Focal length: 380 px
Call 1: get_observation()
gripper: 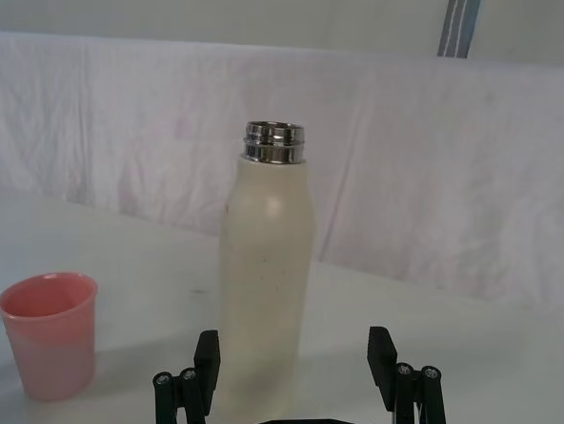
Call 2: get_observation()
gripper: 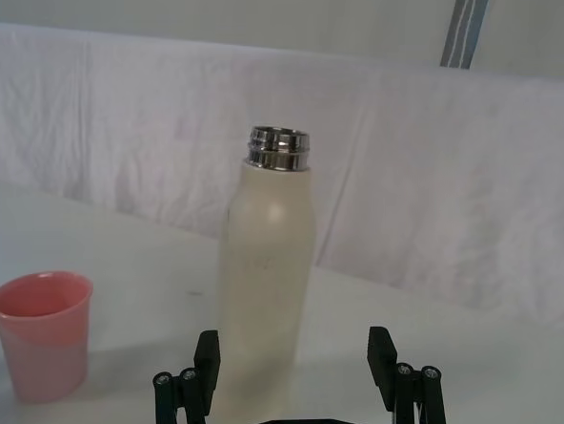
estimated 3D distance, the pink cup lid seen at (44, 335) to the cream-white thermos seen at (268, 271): 0.170 m
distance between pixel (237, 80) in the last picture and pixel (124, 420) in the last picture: 0.505 m
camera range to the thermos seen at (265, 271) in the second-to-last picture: 0.241 m
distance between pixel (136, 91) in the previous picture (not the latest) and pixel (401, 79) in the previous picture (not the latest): 0.469 m
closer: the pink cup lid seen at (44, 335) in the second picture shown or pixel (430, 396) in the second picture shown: pixel (430, 396) in the second picture shown
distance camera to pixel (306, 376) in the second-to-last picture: 0.342 m
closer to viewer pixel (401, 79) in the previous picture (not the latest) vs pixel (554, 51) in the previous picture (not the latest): pixel (401, 79) in the previous picture (not the latest)
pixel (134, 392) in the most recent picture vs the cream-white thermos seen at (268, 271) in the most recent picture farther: pixel (134, 392) in the most recent picture
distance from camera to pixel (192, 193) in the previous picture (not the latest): 0.704 m
